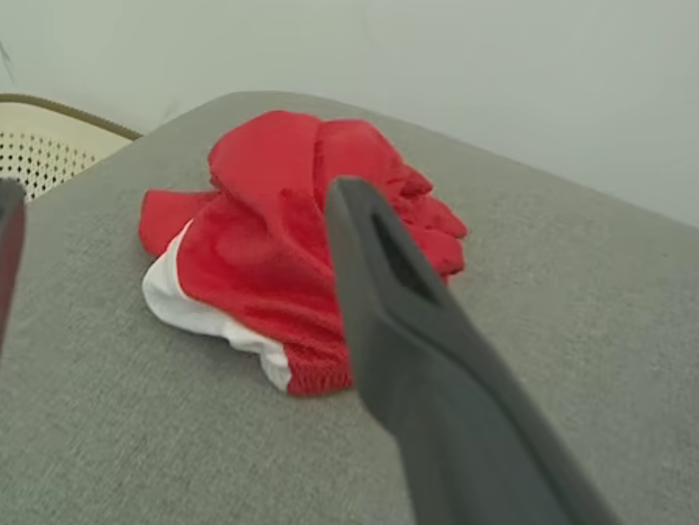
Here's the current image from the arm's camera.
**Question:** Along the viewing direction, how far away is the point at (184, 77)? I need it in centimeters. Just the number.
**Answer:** 76.4

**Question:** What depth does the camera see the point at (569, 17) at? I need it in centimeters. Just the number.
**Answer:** 64.5

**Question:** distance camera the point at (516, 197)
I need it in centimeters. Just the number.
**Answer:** 48.8

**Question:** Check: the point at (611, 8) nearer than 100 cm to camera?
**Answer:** yes

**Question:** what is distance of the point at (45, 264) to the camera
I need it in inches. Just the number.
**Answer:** 13.4

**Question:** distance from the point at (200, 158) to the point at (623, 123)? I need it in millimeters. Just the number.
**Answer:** 381

